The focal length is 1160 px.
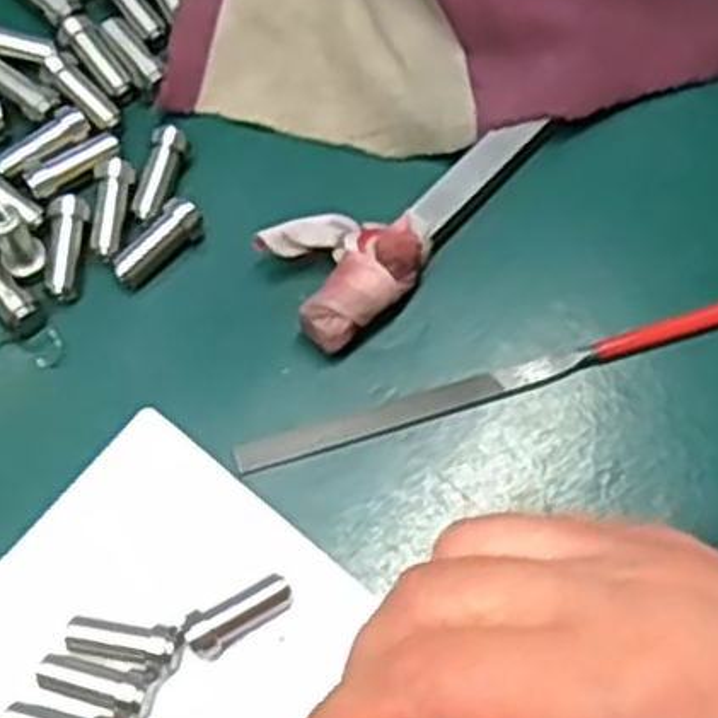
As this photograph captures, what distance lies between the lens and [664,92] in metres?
0.34

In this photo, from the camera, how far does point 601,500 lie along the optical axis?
0.29 m

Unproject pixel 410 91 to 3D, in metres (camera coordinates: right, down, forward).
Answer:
(0.014, -0.074, 0.326)

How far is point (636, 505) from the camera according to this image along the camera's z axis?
291 mm

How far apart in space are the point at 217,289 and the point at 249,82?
0.06 m

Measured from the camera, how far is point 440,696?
0.21 metres

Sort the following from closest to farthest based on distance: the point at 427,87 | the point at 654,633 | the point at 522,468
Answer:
the point at 654,633 → the point at 522,468 → the point at 427,87

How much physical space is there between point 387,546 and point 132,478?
0.07 meters

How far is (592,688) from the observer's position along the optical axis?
0.667 feet

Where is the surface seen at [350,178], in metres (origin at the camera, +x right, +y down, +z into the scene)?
(-0.002, -0.050, 0.328)

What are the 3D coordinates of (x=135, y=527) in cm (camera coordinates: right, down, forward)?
(-5.4, 4.1, 28.2)

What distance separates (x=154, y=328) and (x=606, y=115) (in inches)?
5.47

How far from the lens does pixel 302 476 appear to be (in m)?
0.29

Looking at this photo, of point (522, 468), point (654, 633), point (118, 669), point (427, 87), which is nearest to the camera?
point (654, 633)

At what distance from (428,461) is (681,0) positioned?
14.9cm

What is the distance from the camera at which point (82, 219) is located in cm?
31.2

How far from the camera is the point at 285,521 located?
0.29 meters

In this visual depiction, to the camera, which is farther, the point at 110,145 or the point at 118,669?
the point at 110,145

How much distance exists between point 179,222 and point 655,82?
0.458ft

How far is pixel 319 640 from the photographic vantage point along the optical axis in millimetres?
275

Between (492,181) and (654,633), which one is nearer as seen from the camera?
(654,633)

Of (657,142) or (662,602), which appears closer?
(662,602)

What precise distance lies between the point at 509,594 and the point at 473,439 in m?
0.08
